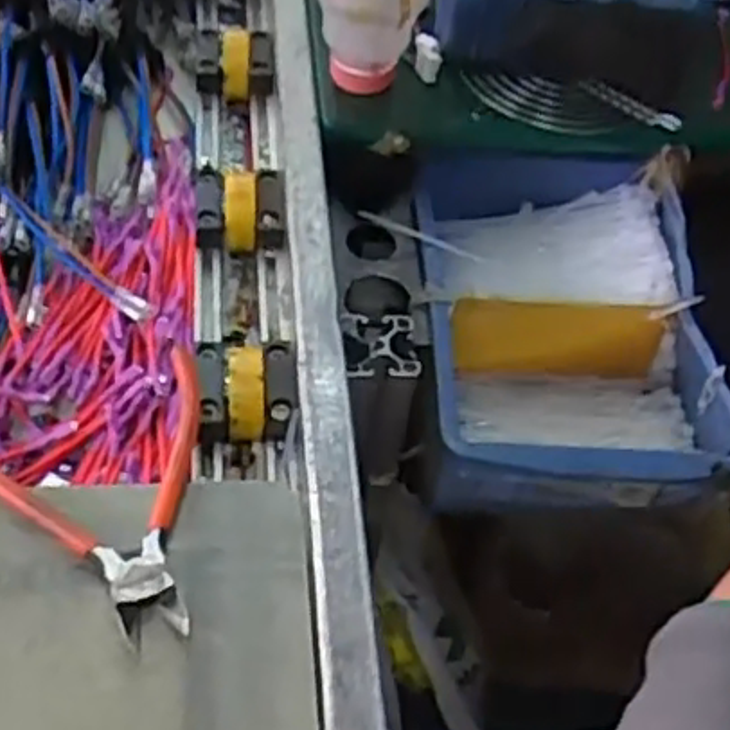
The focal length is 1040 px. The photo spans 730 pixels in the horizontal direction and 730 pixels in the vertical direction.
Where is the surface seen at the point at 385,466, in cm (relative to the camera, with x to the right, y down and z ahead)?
(1.2, 5.7, 58.8)

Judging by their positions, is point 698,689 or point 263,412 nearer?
point 698,689

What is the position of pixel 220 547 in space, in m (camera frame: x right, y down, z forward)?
(-0.061, 0.077, 0.441)

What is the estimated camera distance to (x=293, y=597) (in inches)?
16.84

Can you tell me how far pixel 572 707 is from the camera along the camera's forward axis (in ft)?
4.46

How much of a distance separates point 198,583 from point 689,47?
472mm

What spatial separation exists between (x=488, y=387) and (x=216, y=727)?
0.962 ft

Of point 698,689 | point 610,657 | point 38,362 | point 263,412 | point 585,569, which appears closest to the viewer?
point 698,689

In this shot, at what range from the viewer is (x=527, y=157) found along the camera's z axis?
659 millimetres

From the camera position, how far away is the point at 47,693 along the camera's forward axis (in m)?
0.40

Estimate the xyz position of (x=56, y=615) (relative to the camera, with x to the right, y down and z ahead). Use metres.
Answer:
(-0.122, 0.099, 0.414)

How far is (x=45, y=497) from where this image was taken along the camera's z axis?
1.446ft

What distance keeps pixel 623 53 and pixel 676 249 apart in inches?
5.01

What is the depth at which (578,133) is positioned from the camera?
64.5cm

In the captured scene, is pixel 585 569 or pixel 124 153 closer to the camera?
pixel 124 153

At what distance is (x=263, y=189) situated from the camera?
2.054ft

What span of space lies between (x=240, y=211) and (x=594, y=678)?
36.88 inches

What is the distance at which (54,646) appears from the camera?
1.338 feet

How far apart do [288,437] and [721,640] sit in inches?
9.54

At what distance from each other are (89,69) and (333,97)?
19.1cm

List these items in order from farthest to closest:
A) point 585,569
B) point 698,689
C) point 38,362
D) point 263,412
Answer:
point 585,569
point 38,362
point 263,412
point 698,689

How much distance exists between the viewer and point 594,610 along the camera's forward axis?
4.015 ft

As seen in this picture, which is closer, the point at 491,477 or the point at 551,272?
the point at 491,477
